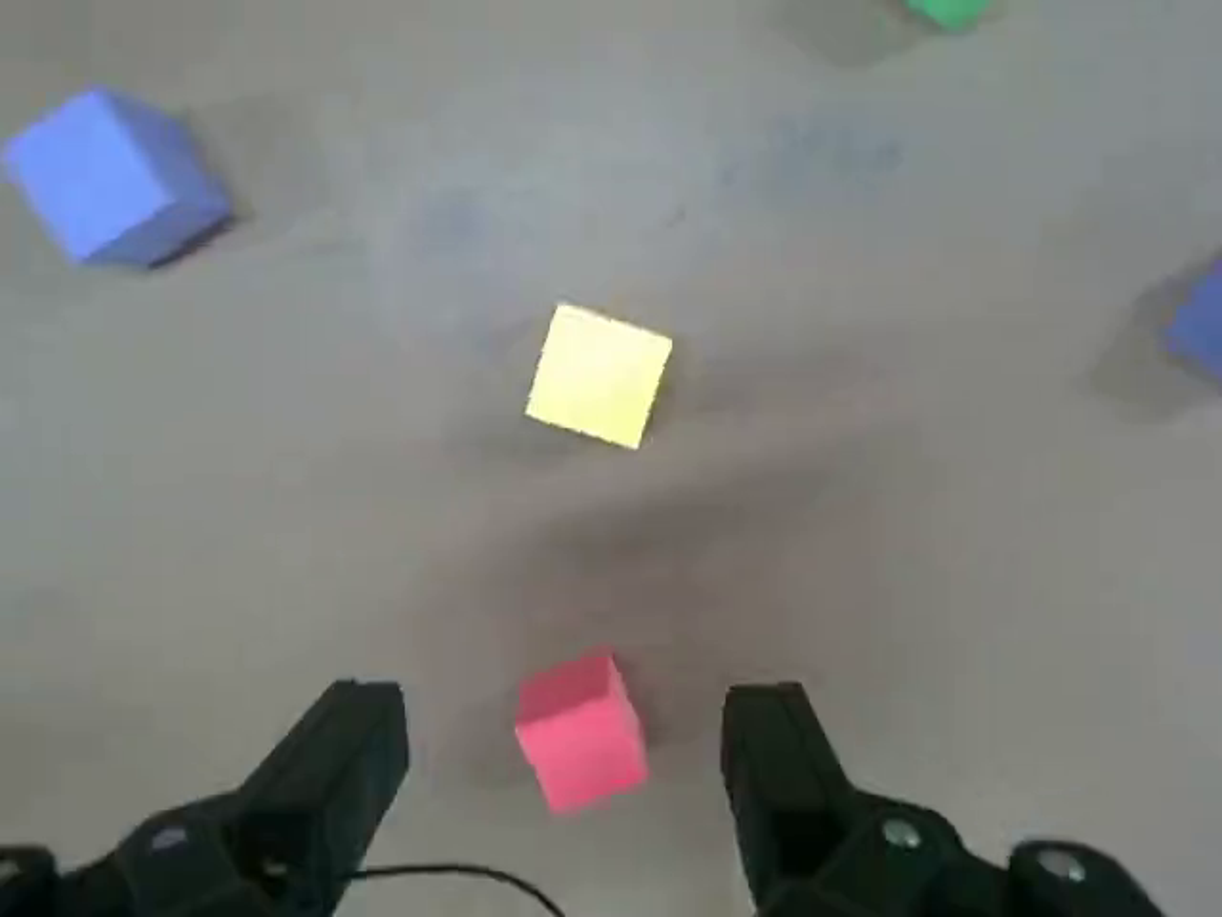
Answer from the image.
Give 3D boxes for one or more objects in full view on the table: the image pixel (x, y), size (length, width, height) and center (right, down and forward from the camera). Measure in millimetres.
1. pink cube: [579, 728], [67, 66, 63], [-15, 163, 458] mm

